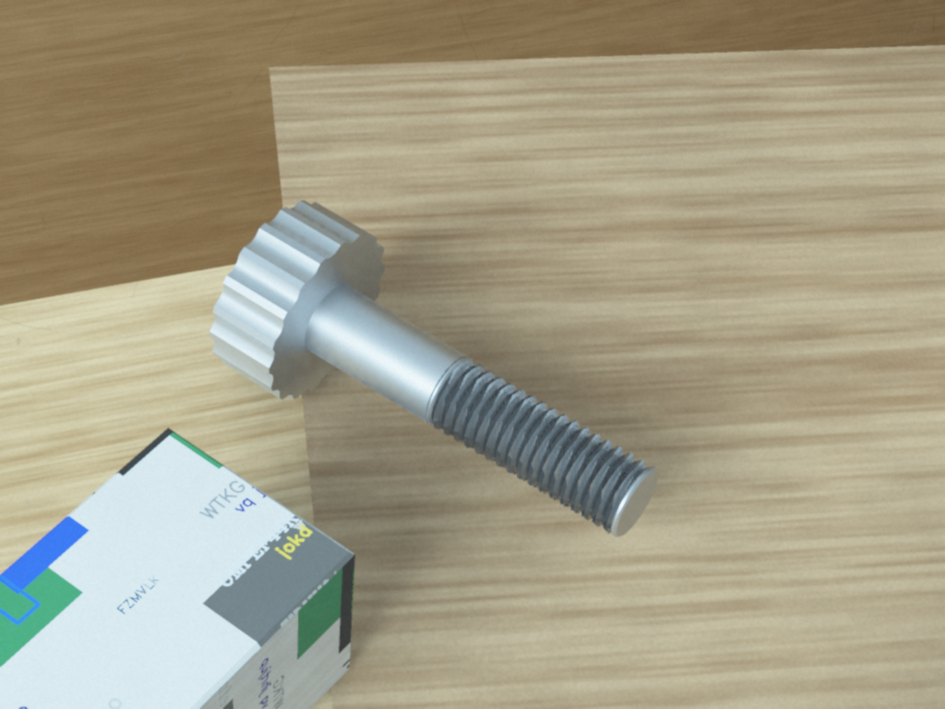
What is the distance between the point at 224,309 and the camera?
1.487 feet

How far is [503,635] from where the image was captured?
440 mm

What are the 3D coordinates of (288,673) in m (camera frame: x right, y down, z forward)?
(-0.033, 0.057, 0.407)

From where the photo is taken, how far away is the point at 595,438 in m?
0.442

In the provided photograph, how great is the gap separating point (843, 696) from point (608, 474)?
0.203 feet

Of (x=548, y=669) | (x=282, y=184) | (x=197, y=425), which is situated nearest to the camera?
(x=548, y=669)

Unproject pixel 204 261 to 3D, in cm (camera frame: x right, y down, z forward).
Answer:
(-11.9, -4.1, 101.0)

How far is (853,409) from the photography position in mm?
484

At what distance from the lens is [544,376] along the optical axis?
1.587ft

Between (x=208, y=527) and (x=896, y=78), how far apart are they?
0.233 meters

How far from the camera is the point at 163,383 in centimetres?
47.6

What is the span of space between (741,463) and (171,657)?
0.140 m

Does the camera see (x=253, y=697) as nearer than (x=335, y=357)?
Yes

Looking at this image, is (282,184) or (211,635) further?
(282,184)

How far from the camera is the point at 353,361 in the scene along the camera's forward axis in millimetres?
455

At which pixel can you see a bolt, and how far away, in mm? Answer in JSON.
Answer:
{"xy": [334, 321], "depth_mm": 456}

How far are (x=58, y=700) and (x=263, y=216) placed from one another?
0.632m

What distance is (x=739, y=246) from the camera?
51.3cm
